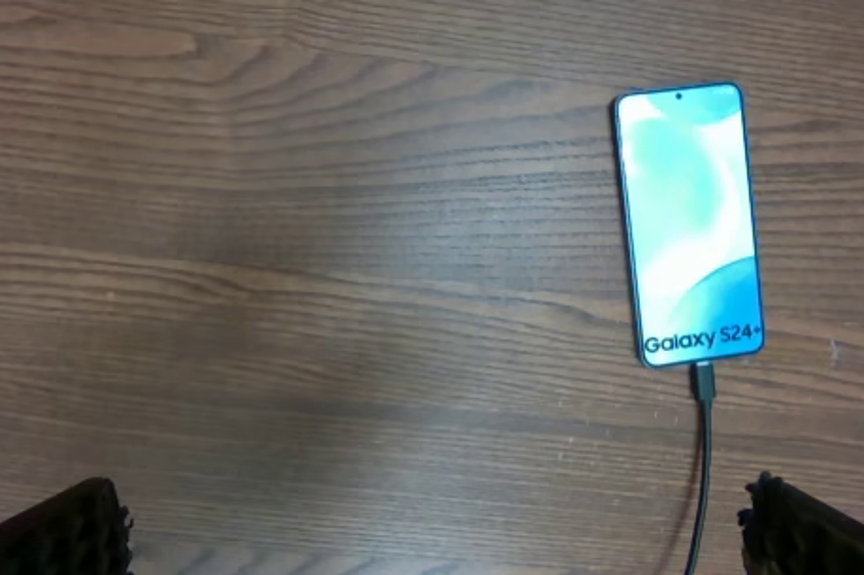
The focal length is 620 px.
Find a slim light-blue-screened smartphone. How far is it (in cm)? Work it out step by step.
Location: (680, 125)
Edges: (676, 89), (703, 359)
Span in pixels = √((703 - 676)² + (359 - 89)²) = 271 px
True span ≈ 15.5 cm
Distance from the camera = focal length × true span / span in pixels = 620 × 15.5 / 271 = 35.5 cm
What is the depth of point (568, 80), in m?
0.347
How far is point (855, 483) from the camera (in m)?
0.376
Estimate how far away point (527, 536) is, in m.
0.363
